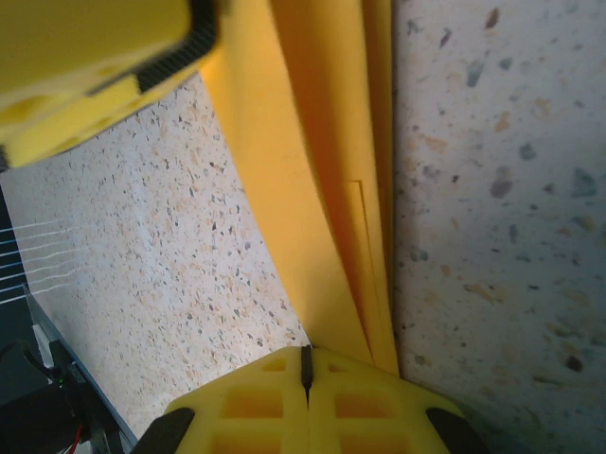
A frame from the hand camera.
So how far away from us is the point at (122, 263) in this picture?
19.1 cm
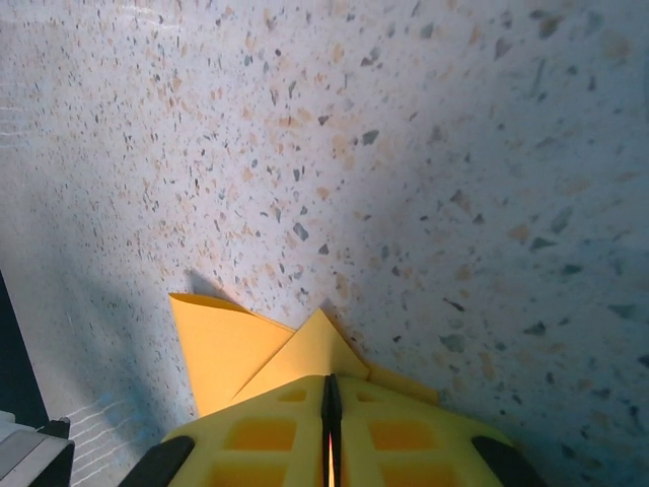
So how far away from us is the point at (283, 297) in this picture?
10.1 cm
